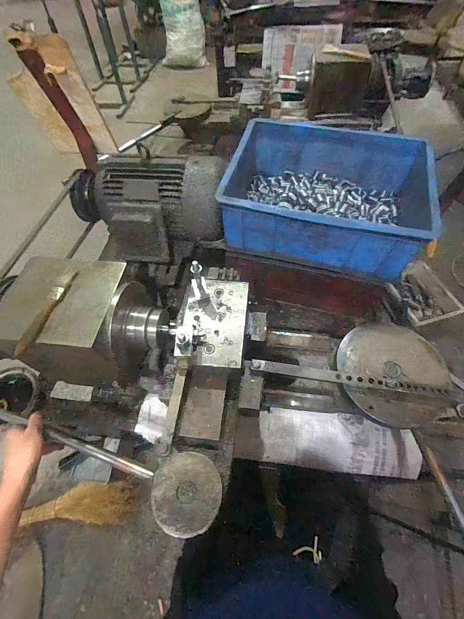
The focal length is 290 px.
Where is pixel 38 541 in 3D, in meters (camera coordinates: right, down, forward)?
(-0.732, 0.877, 1.079)

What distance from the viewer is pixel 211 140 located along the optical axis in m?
1.199

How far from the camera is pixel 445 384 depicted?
19.44 inches

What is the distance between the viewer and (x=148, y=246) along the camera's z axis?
661 millimetres

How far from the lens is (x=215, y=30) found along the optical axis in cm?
211.1

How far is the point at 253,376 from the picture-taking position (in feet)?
1.708

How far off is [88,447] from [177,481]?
164mm

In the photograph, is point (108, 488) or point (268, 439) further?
point (108, 488)

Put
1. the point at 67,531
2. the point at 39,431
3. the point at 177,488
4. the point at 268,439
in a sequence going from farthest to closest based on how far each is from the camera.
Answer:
the point at 67,531 > the point at 268,439 > the point at 39,431 > the point at 177,488

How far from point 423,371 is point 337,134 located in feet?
1.924

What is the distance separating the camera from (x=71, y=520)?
1117mm

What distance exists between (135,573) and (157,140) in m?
1.736

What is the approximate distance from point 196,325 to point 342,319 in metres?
0.395

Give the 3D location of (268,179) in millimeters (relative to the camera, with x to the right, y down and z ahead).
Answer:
(96, -342, 754)

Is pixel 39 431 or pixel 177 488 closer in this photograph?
pixel 177 488

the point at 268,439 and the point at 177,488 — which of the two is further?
the point at 268,439

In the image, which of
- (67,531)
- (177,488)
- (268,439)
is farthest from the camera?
(67,531)

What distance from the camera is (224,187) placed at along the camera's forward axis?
1.818 ft

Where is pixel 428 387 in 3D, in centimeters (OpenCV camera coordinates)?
(33.5, 13.2, 48.5)

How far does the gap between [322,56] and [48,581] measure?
2.126 metres

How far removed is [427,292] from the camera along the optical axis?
0.768 metres

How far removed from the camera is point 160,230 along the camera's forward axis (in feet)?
2.089

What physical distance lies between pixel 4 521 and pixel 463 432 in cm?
81.4
